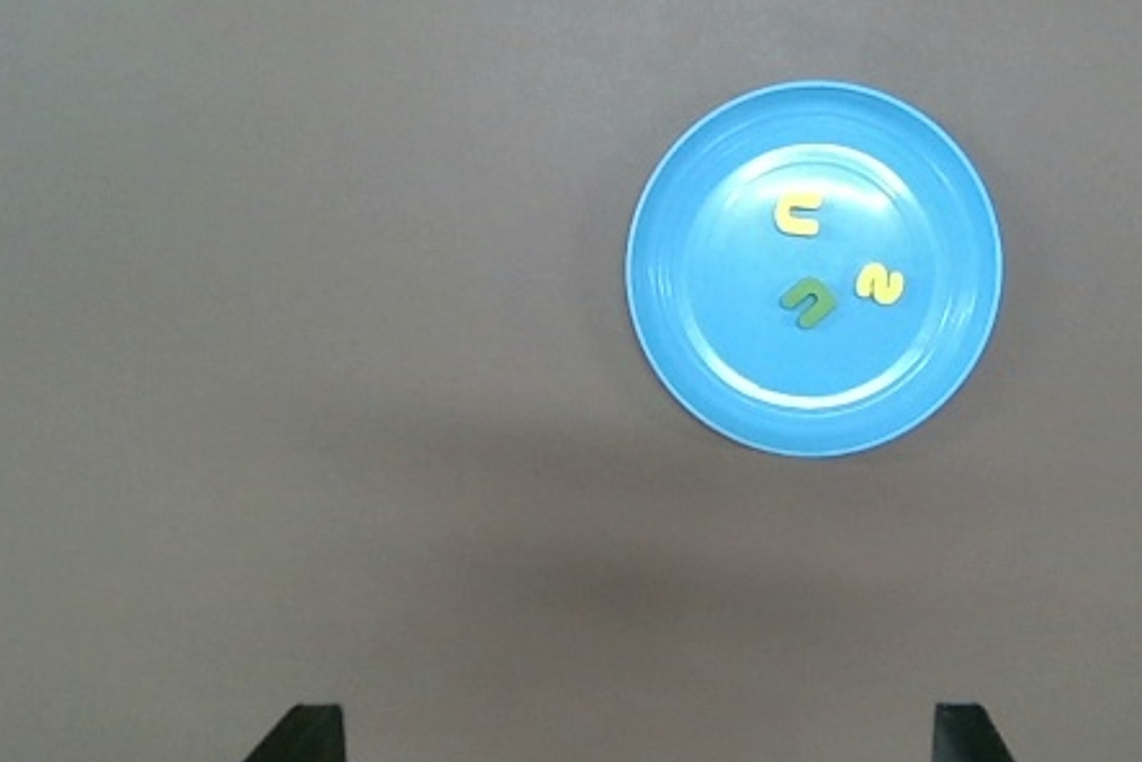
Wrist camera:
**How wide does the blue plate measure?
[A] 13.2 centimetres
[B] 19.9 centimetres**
B

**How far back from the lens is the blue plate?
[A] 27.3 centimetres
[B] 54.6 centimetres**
B

